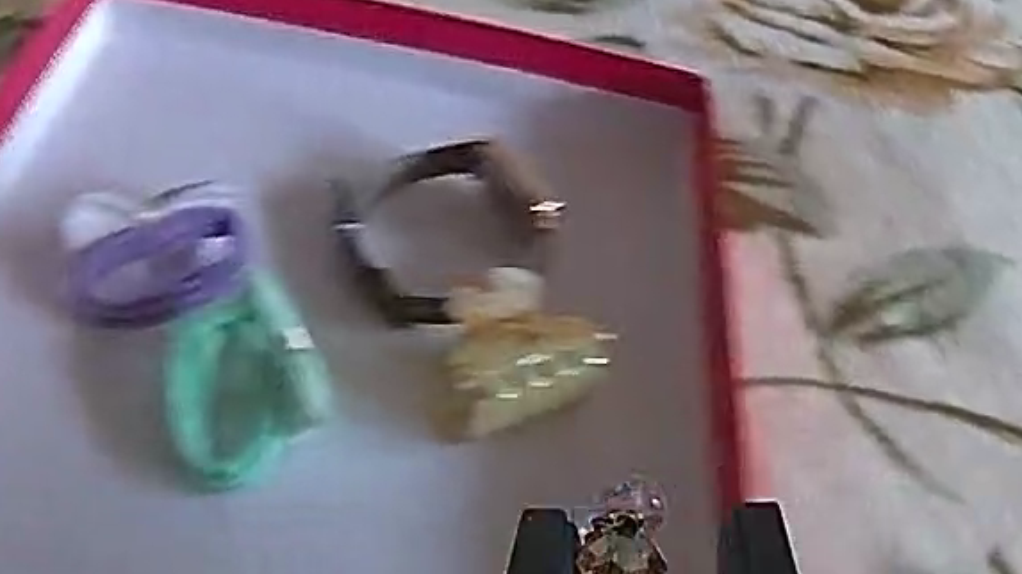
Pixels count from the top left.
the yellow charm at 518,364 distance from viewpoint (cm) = 26
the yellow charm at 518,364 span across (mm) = 38
